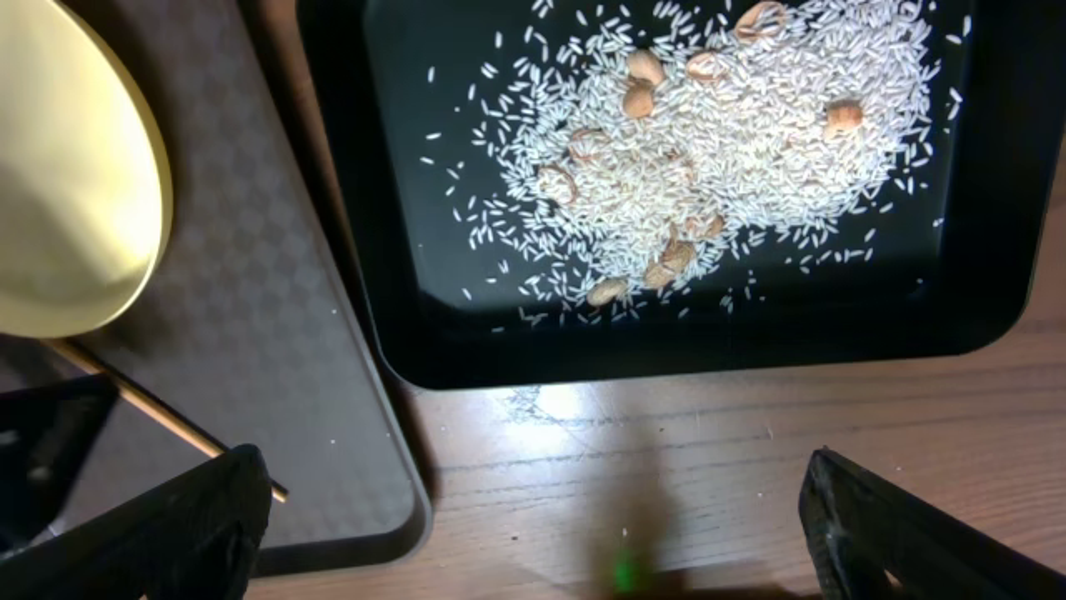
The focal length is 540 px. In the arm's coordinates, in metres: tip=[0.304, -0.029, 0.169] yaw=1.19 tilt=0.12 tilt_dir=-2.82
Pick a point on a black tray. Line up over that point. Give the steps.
Black tray: at (923, 302)
Spot straight below the gripper: (558, 247)
Offset right in the image ~ 0.174 m
Offset up in the image ~ -0.022 m
Image right, in the arm's axes = (cos(yaw), sin(yaw)) = (cos(1.19), sin(1.19)) = (0.372, 0.928)
Image up, in the arm's axes = (-sin(yaw), cos(yaw)) = (-0.928, 0.372)
Move = offset right * image right + offset up * image up = 0.174 * (0.372, 0.928) + (-0.022) * (-0.928, 0.372) = (0.085, 0.153) m
Target = tip + move = (0.304, -0.029) + (0.085, 0.153) = (0.389, 0.124) m
Distance to move = sqrt(0.085**2 + 0.153**2) = 0.175 m
Already lined up (within 0.02 m)? 0.175 >= 0.02, so no
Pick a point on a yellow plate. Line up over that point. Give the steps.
Yellow plate: at (87, 194)
Spot straight below the gripper: (558, 247)
Offset right in the image ~ -0.244 m
Offset up in the image ~ 0.023 m
Image right, in the arm's axes = (cos(yaw), sin(yaw)) = (cos(1.19), sin(1.19)) = (0.372, 0.928)
Image up, in the arm's axes = (-sin(yaw), cos(yaw)) = (-0.928, 0.372)
Move = offset right * image right + offset up * image up = -0.244 * (0.372, 0.928) + 0.023 * (-0.928, 0.372) = (-0.112, -0.218) m
Target = tip + move = (0.304, -0.029) + (-0.112, -0.218) = (0.192, -0.247) m
Distance to move = sqrt((-0.112)**2 + (-0.218)**2) = 0.245 m
Already lined up (within 0.02 m)? 0.245 >= 0.02, so no
